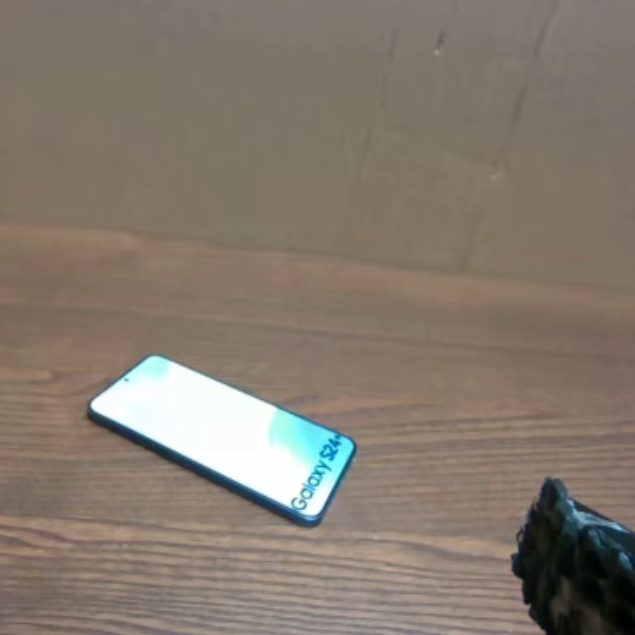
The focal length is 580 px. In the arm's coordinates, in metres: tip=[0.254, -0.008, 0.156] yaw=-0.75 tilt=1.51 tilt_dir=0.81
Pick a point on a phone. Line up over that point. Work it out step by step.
Phone: at (267, 452)
Where the gripper would land: below the image
Error right in the image ≈ 0.031 m
Error up in the image ≈ 0.191 m
Image right, in the arm's axes = (cos(yaw), sin(yaw)) = (cos(-0.75), sin(-0.75)) = (0.732, -0.682)
Image up, in the arm's axes = (-sin(yaw), cos(yaw)) = (0.682, 0.732)
Move = error right * image right + error up * image up = 0.031 * (0.732, -0.682) + 0.191 * (0.682, 0.732) = (0.153, 0.119) m
New position = tip + move = (0.254, -0.008) + (0.153, 0.119) = (0.407, 0.111) m
Length of the move = sqrt(0.153^2 + 0.119^2) = 0.194 m
Lined up to begin with (within 0.02 m)? 0.194 >= 0.02, so no
